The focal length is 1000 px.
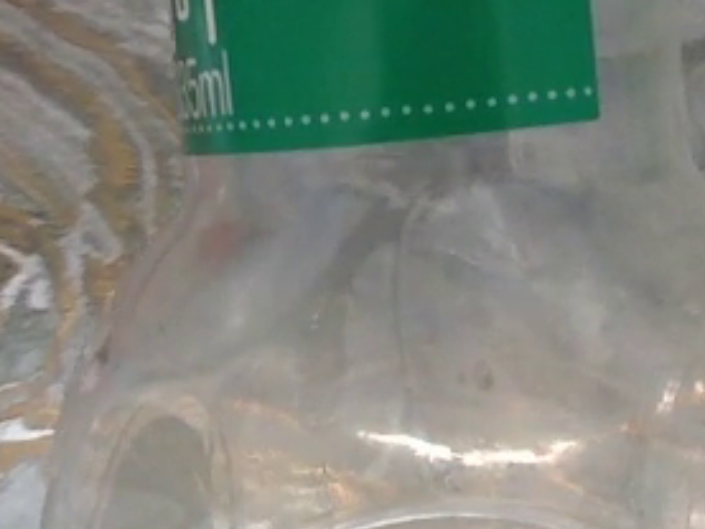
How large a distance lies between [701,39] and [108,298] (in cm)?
8.8

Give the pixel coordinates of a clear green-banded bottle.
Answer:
(439, 408)

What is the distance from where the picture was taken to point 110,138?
0.138 meters

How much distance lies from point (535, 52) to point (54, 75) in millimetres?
87

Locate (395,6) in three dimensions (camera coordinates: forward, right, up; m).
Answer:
(0.068, 0.003, 0.018)

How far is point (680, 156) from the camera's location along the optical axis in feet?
0.414

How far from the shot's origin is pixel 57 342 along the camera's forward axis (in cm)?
14.7

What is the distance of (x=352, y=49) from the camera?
68 mm

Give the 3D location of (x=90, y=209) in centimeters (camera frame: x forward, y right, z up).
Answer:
(14.1, -3.6, 0.8)

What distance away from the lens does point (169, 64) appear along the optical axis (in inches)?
5.30

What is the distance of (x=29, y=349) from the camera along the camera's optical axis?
0.148m

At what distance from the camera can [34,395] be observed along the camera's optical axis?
149 millimetres

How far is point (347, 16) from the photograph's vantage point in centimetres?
6.8
